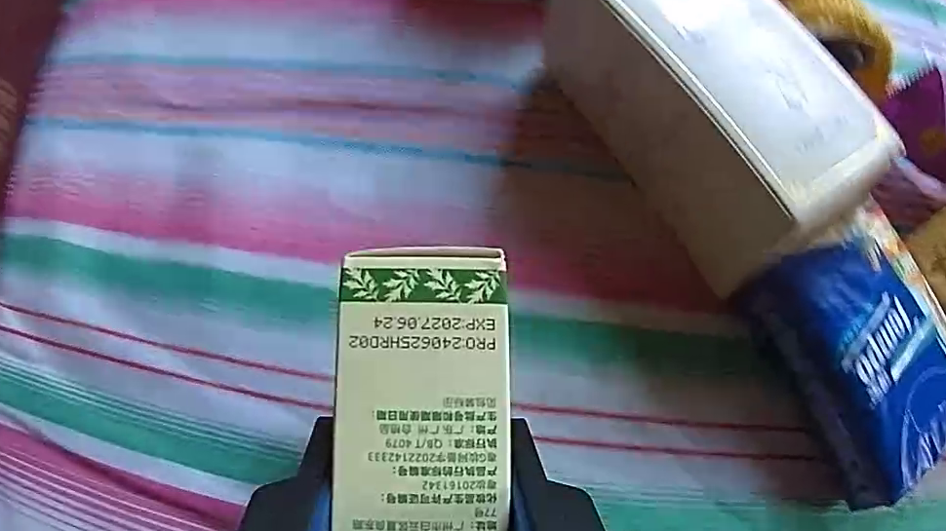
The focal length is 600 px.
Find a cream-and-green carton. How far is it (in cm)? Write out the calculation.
Pixel: (419, 504)
Edge pixels: (334, 448), (509, 452)
Size in the image = sqrt((509 - 334)**2 + (452 - 448)**2) = 175 px
Real size ~ 3.0 cm
Depth = focal length * real size / size in the image = 600 * 3.0 / 175 = 10.3 cm
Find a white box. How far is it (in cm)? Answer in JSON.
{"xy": [712, 94], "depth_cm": 13.7}
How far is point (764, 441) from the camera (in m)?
0.15
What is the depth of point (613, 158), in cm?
18.9
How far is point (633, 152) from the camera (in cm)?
17.8
